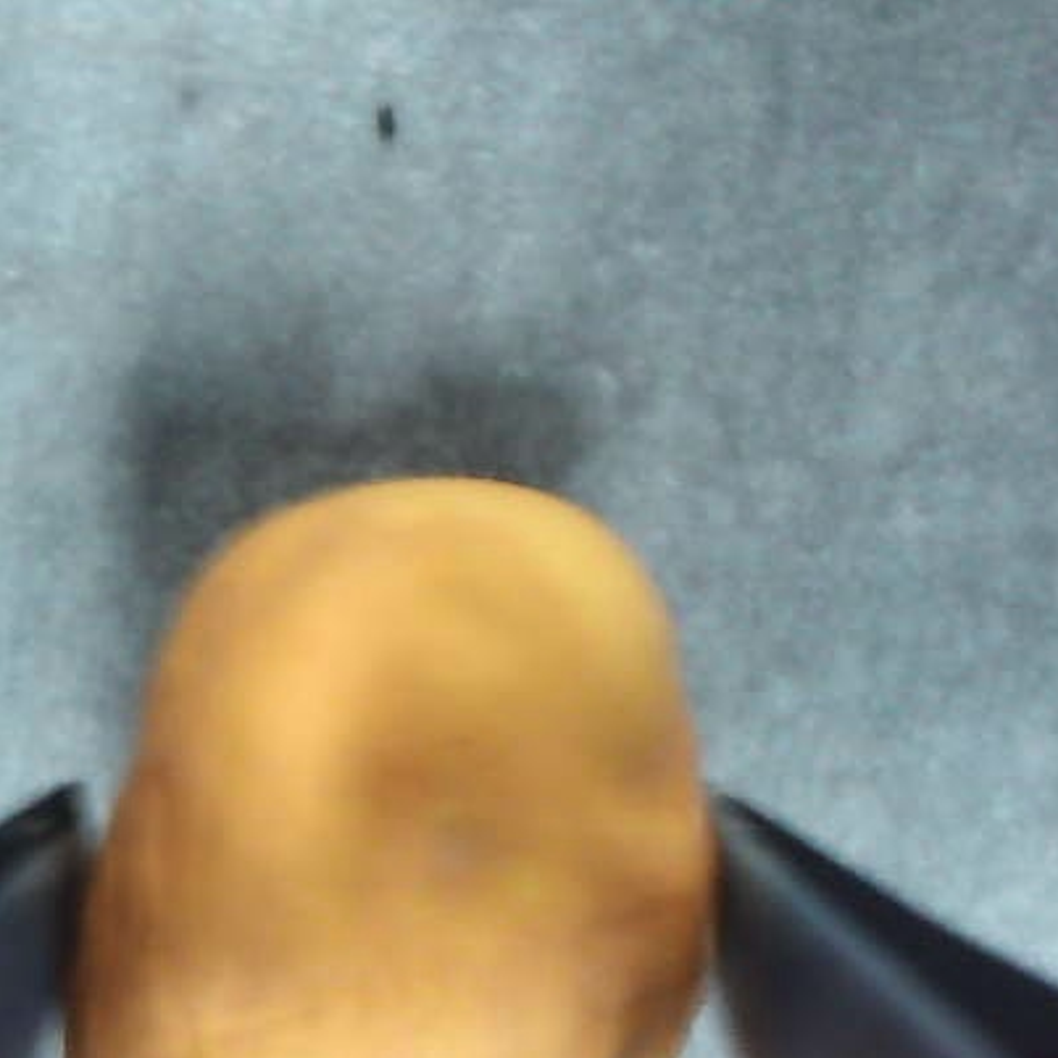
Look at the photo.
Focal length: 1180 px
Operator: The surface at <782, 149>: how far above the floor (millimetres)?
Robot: It's 0 mm up.
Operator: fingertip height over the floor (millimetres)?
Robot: The drop is 23 mm.
